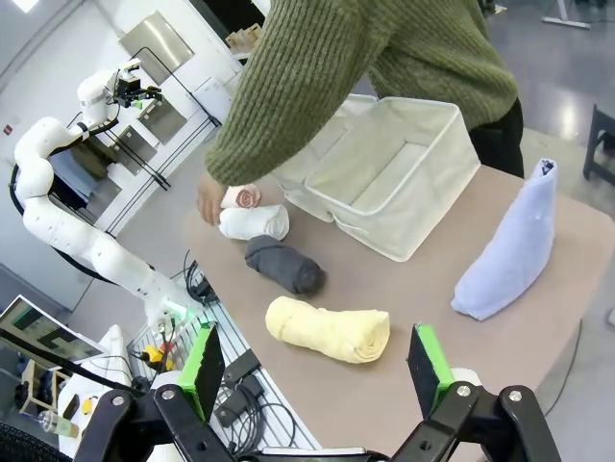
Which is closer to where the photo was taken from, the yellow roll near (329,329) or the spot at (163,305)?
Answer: Pretty sure it's the yellow roll near (329,329).
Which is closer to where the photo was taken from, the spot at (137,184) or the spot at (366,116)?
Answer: Pretty sure it's the spot at (366,116).
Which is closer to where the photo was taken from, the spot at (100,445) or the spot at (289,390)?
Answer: Pretty sure it's the spot at (100,445).
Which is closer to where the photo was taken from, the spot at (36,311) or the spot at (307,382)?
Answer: Pretty sure it's the spot at (307,382).
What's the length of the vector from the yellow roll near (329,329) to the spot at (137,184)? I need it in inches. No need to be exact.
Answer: Approximately 168 inches.
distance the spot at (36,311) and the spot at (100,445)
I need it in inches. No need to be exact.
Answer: My estimate is 43 inches.
